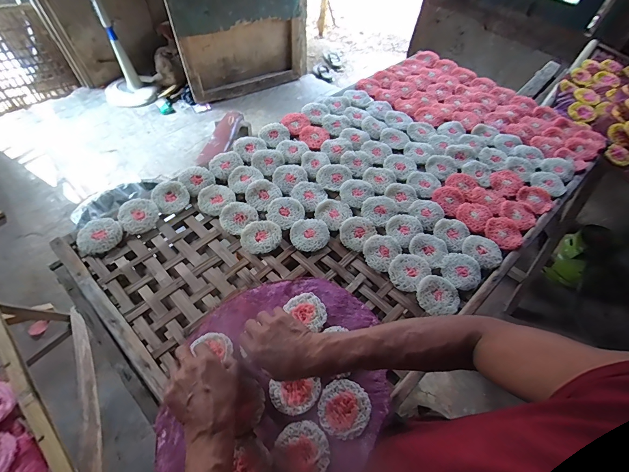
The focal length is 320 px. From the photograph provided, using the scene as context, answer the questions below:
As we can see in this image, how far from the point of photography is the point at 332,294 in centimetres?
59.3

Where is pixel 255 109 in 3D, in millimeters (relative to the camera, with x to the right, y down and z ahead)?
(-400, -860, 2190)

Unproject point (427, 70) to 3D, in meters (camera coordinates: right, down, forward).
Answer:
(0.353, -0.519, 1.006)

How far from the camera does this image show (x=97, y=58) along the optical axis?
2.07 metres

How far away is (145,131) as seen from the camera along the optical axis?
2051 millimetres

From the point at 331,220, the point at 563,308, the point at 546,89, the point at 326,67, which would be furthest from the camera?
the point at 326,67

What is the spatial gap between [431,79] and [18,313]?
144.5cm

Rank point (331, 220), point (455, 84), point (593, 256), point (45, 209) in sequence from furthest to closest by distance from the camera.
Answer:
point (45, 209)
point (593, 256)
point (455, 84)
point (331, 220)

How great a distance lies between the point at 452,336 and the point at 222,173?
0.56m

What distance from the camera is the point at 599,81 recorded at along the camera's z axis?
39.79 inches

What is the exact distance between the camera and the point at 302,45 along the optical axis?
222.0 centimetres

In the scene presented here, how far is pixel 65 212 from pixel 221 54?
50.01 inches

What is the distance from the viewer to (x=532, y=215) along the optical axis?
0.70 m

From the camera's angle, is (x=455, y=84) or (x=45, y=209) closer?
(x=455, y=84)

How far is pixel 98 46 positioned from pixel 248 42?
93.6 centimetres

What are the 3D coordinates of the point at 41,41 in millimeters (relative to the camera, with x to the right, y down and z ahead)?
(-1653, -1180, 1957)

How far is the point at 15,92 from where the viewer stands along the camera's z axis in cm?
199.8

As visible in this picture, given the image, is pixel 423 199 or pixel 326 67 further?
pixel 326 67

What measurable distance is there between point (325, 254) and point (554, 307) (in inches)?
55.08

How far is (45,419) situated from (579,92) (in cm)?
149.3

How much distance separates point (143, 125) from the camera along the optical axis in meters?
2.08

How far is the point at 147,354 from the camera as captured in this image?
523 millimetres

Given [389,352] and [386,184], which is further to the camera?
[386,184]
